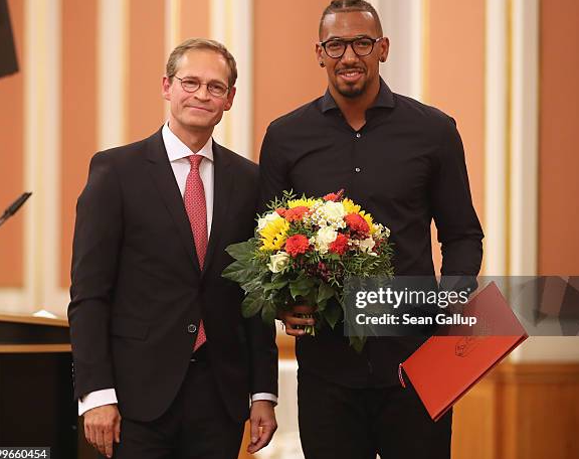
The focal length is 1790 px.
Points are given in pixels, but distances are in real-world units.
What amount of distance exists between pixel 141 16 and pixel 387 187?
4732 mm

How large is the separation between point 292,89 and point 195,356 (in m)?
4.64

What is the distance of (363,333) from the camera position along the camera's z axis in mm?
4665

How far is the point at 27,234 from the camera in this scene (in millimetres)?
9749

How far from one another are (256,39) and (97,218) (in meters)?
4.74

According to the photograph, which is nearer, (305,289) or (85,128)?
(305,289)

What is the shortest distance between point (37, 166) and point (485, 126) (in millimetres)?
2531

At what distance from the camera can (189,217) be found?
4926 mm

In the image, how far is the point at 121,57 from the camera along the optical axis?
9.64m

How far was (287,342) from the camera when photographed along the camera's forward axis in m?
8.92

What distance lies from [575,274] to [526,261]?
0.31m

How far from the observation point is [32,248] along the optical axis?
9.74 m

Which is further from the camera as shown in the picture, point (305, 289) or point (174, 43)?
point (174, 43)

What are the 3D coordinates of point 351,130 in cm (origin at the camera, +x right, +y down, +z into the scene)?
(18, -29, 529)

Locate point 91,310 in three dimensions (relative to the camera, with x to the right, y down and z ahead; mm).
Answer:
(-518, 212, 4703)

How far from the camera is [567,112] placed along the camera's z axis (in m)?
8.67

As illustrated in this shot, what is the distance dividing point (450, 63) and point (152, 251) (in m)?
4.30

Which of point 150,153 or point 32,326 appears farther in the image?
point 32,326

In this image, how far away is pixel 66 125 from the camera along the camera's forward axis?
32.0ft

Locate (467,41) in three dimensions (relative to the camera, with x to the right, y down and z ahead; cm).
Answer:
(88, -92, 881)

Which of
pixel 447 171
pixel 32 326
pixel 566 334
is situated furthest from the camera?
pixel 566 334

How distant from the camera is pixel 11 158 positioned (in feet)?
32.2

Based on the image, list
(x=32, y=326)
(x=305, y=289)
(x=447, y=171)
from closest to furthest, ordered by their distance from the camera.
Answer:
(x=305, y=289) < (x=447, y=171) < (x=32, y=326)
